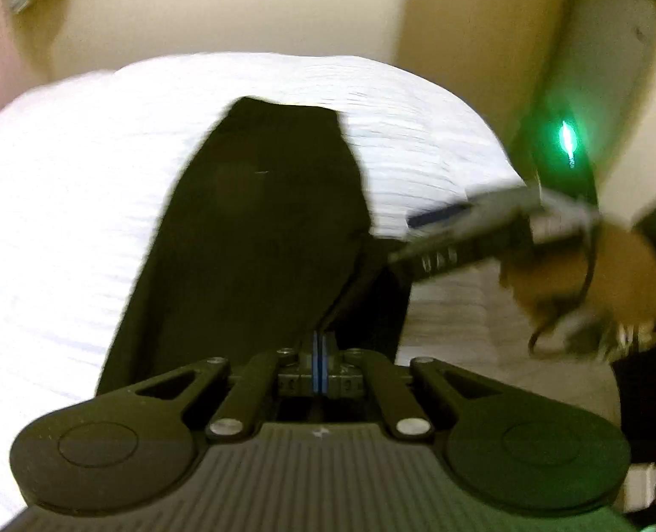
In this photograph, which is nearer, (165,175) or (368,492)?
(368,492)

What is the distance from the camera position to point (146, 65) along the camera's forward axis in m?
0.603

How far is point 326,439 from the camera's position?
0.199 ft

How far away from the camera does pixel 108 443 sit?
0.049m

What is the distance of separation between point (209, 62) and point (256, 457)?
74.3cm

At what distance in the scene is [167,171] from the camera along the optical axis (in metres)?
0.315

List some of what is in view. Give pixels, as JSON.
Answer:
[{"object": "bed", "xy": [71, 200]}, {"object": "black trousers", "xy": [258, 226]}]

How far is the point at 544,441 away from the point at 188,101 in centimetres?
55.7

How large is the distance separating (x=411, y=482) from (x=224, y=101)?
501 mm

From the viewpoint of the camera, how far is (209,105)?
0.413 meters

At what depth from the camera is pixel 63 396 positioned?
16.2cm

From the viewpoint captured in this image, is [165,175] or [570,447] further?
[165,175]

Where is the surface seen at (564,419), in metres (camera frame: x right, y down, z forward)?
(0.058, 0.037, 0.055)

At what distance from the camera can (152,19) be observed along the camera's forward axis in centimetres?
95.4

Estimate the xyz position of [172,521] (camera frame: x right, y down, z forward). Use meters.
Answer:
(-0.025, 0.042, 0.035)

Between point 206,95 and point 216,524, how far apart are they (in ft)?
1.780

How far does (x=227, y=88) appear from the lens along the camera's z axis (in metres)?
0.453
